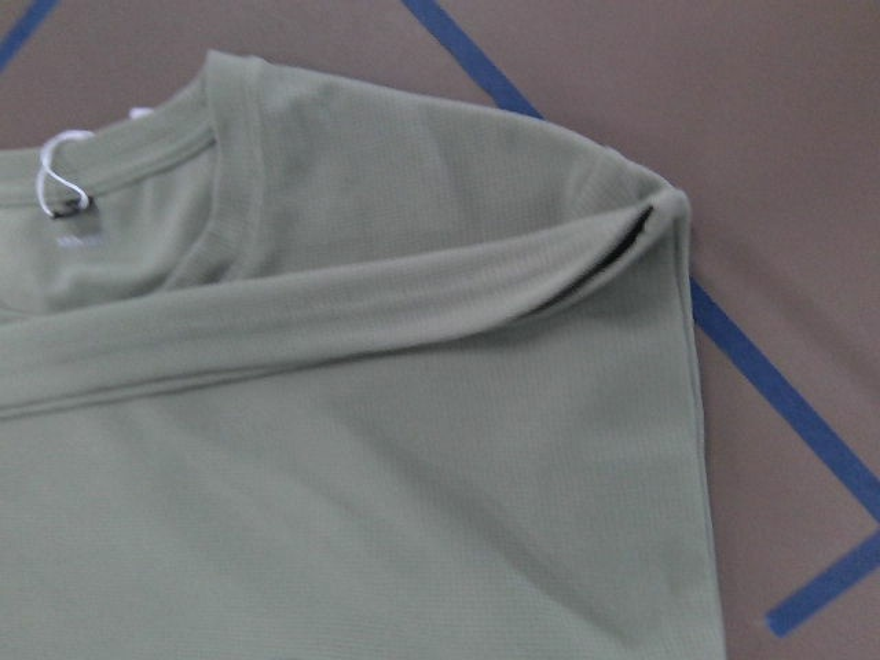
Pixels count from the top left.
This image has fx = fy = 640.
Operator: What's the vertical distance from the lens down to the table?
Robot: 25.3 centimetres
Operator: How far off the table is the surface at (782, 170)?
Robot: 0.0 centimetres
